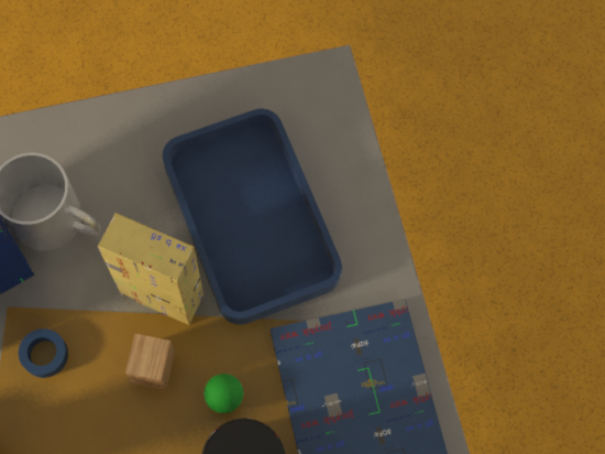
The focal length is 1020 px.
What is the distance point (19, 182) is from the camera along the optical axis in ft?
3.80

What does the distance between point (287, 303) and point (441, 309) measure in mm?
839

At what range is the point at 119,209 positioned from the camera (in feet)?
3.91

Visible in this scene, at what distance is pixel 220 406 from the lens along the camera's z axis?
3.558 feet

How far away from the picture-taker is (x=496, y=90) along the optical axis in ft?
6.83

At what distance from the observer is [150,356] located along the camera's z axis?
1.07m

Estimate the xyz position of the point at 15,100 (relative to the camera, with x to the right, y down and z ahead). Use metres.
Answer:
(-0.571, -0.251, 2.031)

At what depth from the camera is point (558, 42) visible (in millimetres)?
2123

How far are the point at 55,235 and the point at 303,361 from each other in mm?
310

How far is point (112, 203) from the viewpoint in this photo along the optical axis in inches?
46.98

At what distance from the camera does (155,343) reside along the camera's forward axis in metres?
1.08

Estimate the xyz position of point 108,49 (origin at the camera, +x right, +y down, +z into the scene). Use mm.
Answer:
(-395, -361, 2077)

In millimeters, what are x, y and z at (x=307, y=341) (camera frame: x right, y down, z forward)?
(6, 127, 1135)

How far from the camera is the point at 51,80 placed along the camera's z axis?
204.8 centimetres

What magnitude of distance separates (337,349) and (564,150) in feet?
3.52
